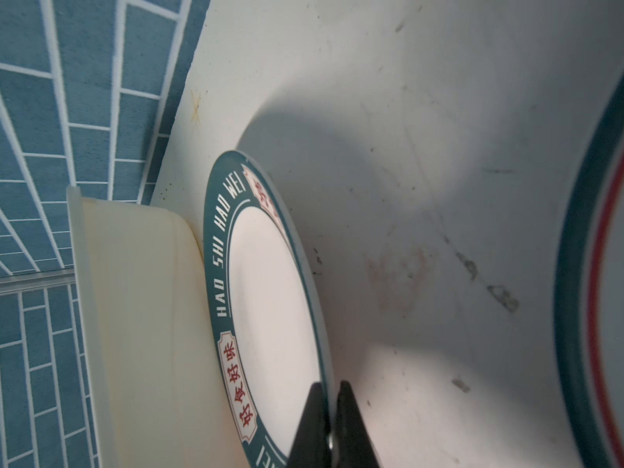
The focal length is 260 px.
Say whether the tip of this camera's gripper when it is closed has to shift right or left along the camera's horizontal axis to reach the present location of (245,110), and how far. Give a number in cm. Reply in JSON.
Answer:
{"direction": "left", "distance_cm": 4.7}

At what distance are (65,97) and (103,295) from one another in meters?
0.20

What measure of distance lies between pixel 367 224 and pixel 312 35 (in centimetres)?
8.7

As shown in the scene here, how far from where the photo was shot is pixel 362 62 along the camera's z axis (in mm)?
105

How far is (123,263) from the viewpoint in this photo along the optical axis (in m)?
0.21

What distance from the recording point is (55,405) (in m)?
0.62

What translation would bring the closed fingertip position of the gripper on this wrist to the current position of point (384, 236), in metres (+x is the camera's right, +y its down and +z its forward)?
(0.024, -0.053, 0.010)

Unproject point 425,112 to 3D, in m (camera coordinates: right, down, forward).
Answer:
(0.038, -0.037, 0.087)

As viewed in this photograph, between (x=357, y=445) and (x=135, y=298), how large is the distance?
19.5cm

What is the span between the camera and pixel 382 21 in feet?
0.32

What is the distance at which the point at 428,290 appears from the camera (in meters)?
0.09

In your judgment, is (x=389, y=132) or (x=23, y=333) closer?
(x=389, y=132)

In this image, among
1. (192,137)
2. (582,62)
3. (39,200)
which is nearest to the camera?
(582,62)

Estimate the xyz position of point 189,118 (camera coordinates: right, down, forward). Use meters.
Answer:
(-0.116, -0.102, 0.263)

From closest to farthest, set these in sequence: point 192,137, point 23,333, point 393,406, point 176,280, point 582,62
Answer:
point 582,62, point 393,406, point 176,280, point 192,137, point 23,333

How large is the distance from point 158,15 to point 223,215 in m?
0.17

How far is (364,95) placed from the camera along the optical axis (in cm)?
10.5

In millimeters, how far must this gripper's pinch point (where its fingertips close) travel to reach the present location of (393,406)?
34

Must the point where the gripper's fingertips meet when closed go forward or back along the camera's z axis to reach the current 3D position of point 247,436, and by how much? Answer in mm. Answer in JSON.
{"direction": "forward", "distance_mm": 83}

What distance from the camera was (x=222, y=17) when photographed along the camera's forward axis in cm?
19.2

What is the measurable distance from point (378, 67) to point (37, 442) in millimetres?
918

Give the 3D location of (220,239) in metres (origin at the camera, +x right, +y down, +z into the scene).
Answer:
(-0.065, 0.005, 0.195)

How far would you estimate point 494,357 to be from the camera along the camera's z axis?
75 mm

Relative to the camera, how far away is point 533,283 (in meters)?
0.07

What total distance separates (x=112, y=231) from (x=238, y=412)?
0.16m

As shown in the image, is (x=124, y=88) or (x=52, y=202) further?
(x=52, y=202)
